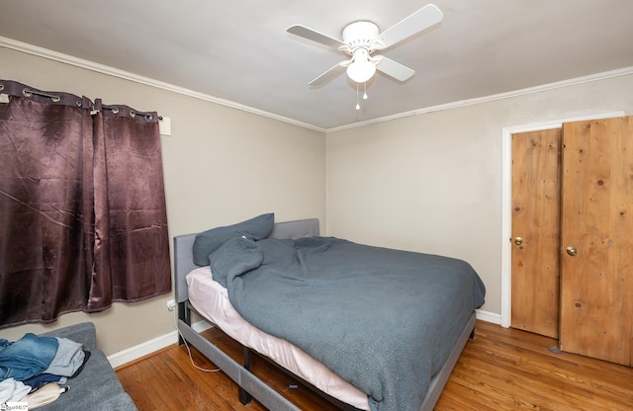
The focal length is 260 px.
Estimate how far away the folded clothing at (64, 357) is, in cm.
154.7
